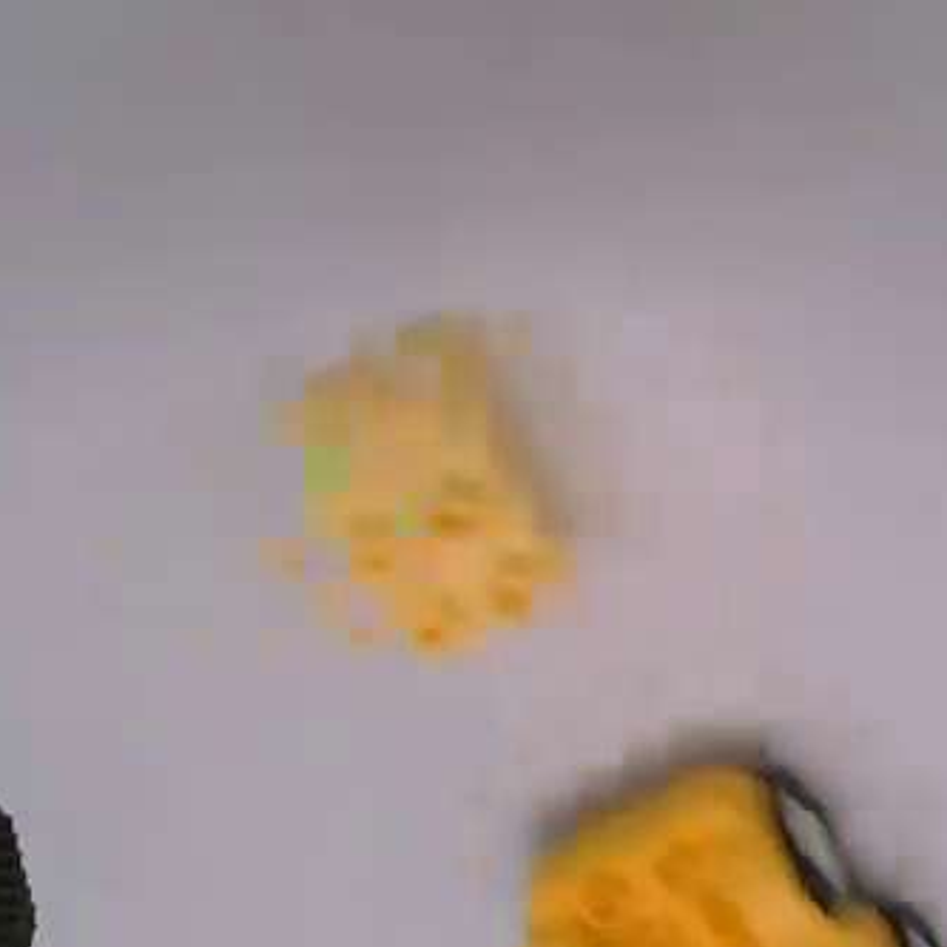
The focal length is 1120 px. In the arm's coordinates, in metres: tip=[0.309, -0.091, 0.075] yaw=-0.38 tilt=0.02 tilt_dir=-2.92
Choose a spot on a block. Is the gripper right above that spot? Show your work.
Block: pixel (433, 490)
Where the gripper would land: (568, 378)
Gap right in the picture ≈ -0.022 m
Gap up in the picture ≈ -0.012 m
Picture right, in the arm's axes = (cos(yaw), sin(yaw)) = (cos(-0.38), sin(-0.38)) = (0.929, -0.371)
Picture up, in the arm's axes = (-sin(yaw), cos(yaw)) = (0.371, 0.929)
Move = gap right * picture right + gap up * picture up = -0.022 * (0.929, -0.371) + (-0.012) * (0.371, 0.929) = (-0.025, -0.003) m
Target = tip + move = (0.309, -0.091) + (-0.025, -0.003) = (0.284, -0.094) m
Distance to move = sqrt((-0.025)^2 + (-0.003)^2) = 0.025 m
Lined up (within 0.02 m)? 0.025 >= 0.02, so no
